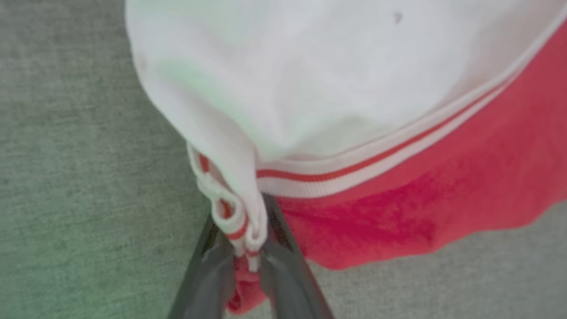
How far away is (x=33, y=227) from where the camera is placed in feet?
0.292

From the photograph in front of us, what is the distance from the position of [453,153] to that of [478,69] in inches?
1.18

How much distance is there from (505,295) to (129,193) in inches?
6.41

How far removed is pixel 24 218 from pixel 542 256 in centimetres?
20.6

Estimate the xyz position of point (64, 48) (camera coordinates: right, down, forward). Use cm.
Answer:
(-6.4, -3.3, 8.5)

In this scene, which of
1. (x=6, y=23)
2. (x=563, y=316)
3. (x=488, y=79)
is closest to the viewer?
(x=6, y=23)

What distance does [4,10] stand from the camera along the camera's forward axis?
0.079 meters

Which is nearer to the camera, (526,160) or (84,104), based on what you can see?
(84,104)

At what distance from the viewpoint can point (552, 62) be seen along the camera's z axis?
0.127m

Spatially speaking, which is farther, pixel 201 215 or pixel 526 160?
pixel 526 160

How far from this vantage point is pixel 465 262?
14.0 centimetres

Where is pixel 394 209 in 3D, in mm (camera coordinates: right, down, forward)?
(39, 18, 118)

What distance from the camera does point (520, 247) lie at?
147 millimetres

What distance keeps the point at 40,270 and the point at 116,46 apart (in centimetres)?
7.4

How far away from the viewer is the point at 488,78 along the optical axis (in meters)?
0.119

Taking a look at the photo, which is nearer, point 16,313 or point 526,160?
point 16,313

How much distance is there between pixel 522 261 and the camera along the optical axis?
0.149 m

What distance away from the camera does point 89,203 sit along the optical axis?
0.301ft

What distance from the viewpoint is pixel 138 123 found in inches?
3.62

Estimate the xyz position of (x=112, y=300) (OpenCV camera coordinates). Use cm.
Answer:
(-5.6, 4.6, 9.8)

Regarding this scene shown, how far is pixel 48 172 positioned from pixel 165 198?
0.036m

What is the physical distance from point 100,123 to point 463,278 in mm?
153

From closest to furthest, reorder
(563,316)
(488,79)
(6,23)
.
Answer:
(6,23) < (488,79) < (563,316)
